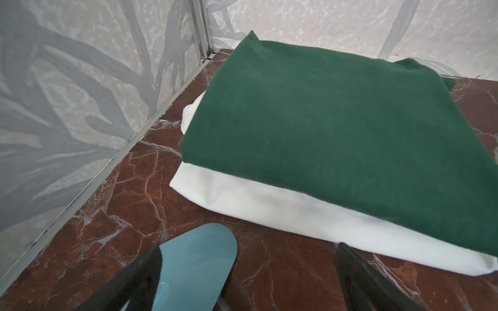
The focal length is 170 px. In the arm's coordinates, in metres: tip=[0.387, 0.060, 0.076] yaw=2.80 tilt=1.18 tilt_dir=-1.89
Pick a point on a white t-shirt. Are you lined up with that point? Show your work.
White t-shirt: at (269, 210)
Spot straight below the gripper: (249, 276)
Gap right in the picture ≈ 0.019 m
Gap up in the picture ≈ 0.044 m
Picture right, in the arm's axes = (cos(yaw), sin(yaw)) = (cos(2.80), sin(2.80)) = (-0.942, 0.335)
Picture up, in the arm's axes = (-sin(yaw), cos(yaw)) = (-0.335, -0.942)
Move = gap right · picture right + gap up · picture up = 0.019 · (-0.942, 0.335) + 0.044 · (-0.335, -0.942) = (-0.033, -0.035) m
Target = tip + move = (0.387, 0.060) + (-0.033, -0.035) = (0.354, 0.025) m
Length of the move = √((-0.033)² + (-0.035)²) = 0.048 m
Lined up (within 0.02 m)? 0.048 ≥ 0.02, so no
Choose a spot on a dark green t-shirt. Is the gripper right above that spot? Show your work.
Dark green t-shirt: at (336, 129)
Spot straight below the gripper: (249, 276)
Gap right in the picture ≈ 0.076 m
Gap up in the picture ≈ 0.087 m
Picture right, in the arm's axes = (cos(yaw), sin(yaw)) = (cos(2.80), sin(2.80)) = (-0.942, 0.335)
Picture up, in the arm's axes = (-sin(yaw), cos(yaw)) = (-0.335, -0.942)
Move = gap right · picture right + gap up · picture up = 0.076 · (-0.942, 0.335) + 0.087 · (-0.335, -0.942) = (-0.101, -0.056) m
Target = tip + move = (0.387, 0.060) + (-0.101, -0.056) = (0.286, 0.004) m
Length of the move = √((-0.101)² + (-0.056)²) = 0.115 m
Lined up (within 0.02 m)? 0.115 ≥ 0.02, so no
